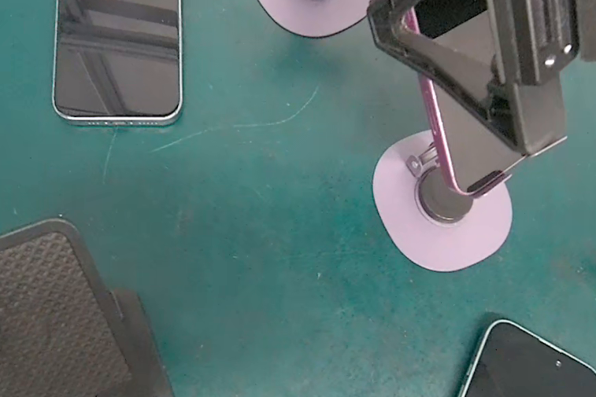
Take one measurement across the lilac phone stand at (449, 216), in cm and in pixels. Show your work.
Real size ≈ 8.5 cm
Endpoints: (376, 166), (497, 249)
Size in the image = √((497 - 376)² + (249 - 166)²) = 147 px
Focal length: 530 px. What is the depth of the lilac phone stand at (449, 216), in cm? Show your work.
Distance from the camera = focal length × real size / size in the image = 530 × 8.5 / 147 = 30.6 cm
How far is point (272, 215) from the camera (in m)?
0.304
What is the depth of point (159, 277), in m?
0.287
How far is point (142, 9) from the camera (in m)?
0.319
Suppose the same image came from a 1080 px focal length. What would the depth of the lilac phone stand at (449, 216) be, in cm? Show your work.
Distance from the camera = focal length × real size / size in the image = 1080 × 8.5 / 147 = 62.4 cm
